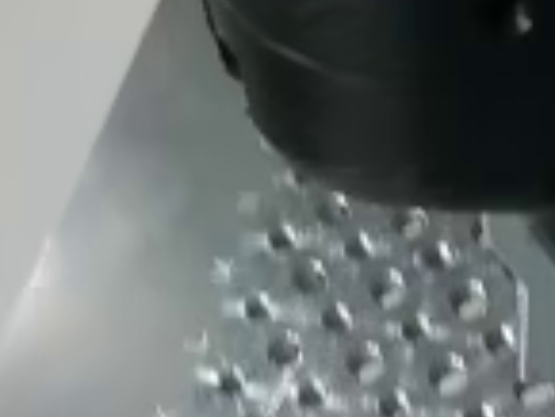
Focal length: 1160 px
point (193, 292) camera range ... 29 cm
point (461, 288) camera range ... 27 cm
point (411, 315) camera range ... 27 cm
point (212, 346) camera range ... 28 cm
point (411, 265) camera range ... 28 cm
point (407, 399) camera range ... 26 cm
